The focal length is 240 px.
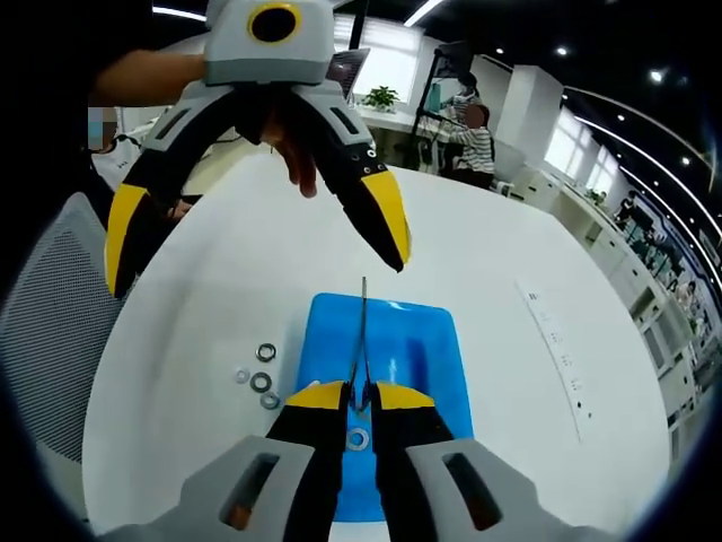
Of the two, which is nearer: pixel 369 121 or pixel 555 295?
pixel 555 295

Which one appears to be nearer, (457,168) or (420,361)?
(420,361)

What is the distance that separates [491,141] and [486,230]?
1.711 meters

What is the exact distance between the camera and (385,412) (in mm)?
80

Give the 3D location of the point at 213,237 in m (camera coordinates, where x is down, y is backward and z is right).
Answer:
(-0.056, -0.299, -0.220)

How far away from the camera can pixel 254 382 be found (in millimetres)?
177

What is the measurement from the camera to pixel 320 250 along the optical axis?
0.318m

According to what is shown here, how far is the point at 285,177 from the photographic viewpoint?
0.476 meters

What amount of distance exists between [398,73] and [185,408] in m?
4.383

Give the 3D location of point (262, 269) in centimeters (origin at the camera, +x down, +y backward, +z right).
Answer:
(-0.8, -27.3, -12.3)

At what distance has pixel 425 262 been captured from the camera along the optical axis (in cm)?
34.1

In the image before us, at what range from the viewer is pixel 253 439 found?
0.053 m

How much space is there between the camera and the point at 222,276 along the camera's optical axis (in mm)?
253

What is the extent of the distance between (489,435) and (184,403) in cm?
28.1

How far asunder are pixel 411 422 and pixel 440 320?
0.142 meters

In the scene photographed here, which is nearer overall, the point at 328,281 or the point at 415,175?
the point at 328,281

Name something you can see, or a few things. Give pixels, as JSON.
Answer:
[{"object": "tweezers", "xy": [363, 328]}]

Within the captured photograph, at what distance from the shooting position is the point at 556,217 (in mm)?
2123
